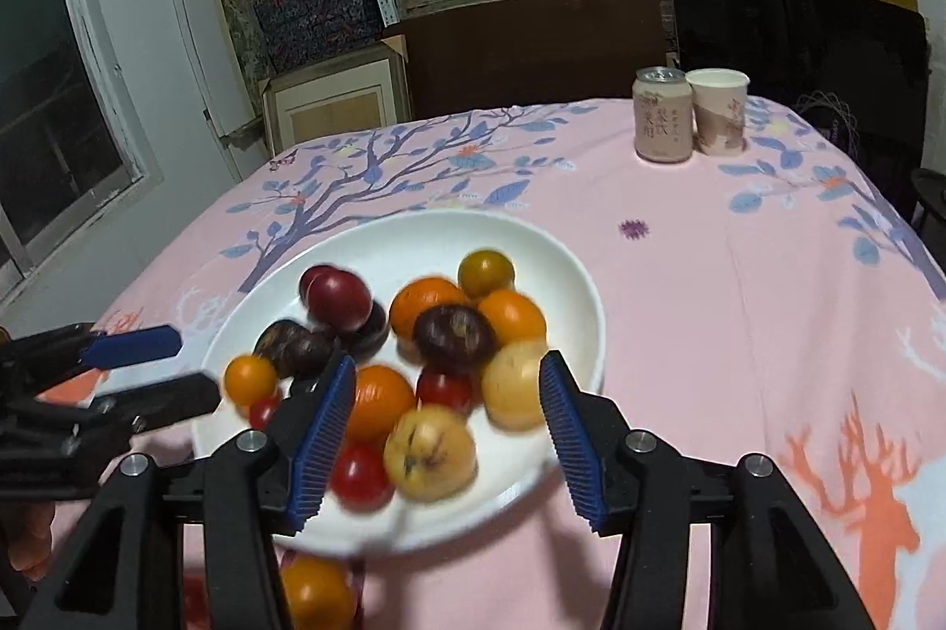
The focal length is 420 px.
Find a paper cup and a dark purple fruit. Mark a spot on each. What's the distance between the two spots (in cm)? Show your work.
Paper cup: at (718, 111), depth: about 34.6 cm
Dark purple fruit: at (455, 331), depth: about 19.8 cm
Difference in the image plane: about 32.4 cm
Depth difference = 34.6 - 19.8 = 14.8 cm
Total distance = sqrt(difference in the image plane^2 + depth difference^2) = sqrt(32.4^2 + 14.8^2) = 35.6 cm
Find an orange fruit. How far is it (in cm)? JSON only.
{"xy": [316, 597], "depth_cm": 11.9}
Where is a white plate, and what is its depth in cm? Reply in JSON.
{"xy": [573, 266], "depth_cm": 24.3}
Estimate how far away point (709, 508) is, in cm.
6.2
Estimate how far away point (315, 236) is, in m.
0.423
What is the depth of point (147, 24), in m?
1.026
